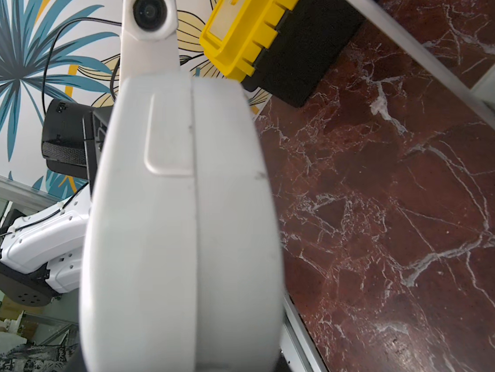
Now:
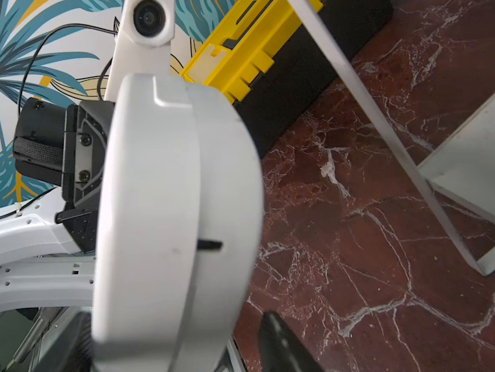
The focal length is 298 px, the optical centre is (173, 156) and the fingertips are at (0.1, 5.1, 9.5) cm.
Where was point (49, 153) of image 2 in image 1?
[74, 156]
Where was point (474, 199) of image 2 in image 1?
out of view
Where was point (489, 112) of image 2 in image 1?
out of view
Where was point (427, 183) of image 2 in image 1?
[488, 106]
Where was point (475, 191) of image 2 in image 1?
out of view
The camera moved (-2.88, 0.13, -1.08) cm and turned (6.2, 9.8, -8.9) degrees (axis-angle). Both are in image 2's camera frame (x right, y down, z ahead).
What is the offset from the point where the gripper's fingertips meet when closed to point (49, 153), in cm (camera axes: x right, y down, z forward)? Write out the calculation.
Match in image 1: (74, 156)
Lens distortion: small
Without the rotation = (74, 156) rotated by (-6.2, -9.8, 8.9) degrees = (12, 169)
Shift in x = 12 - 49 = -37 px
Pixels from centre = 12 - 173 = -161 px
Depth = (focal length * move right - pixels from centre * move ahead) / shift = (298 * (-2.88) - (-161) * (-1.08)) / (-37) = (-858.24 - 173.88) / (-37) = -1032.12 / (-37) = 27.9 cm
Right of the camera = (x - centre x) * depth / focal length = (49 - 173) * 27.9 / 298 = -11.6 cm
Down from the camera = (y - centre y) * depth / focal length = (153 - 156) * 27.9 / 298 = -0.3 cm
Offset = (right, down, depth) - fingertips = (-11.6, -0.3, 27.9) - (0.1, 5.1, 9.5) = (-11.7, -5.4, 18.4) cm
Is that point where the fingertips would close? no
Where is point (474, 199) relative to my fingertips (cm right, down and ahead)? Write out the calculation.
Match in image 1: out of view, so can't triangulate
Estimated depth ~ 16.9 cm
Right of the camera ~ 17.2 cm
Down from the camera ~ 2.3 cm
Offset = (right, down, depth) - fingertips = (17.2, 2.3, 16.9) - (0.1, 5.1, 9.5) = (17.1, -2.8, 7.4) cm
Is that point where the fingertips would close? no
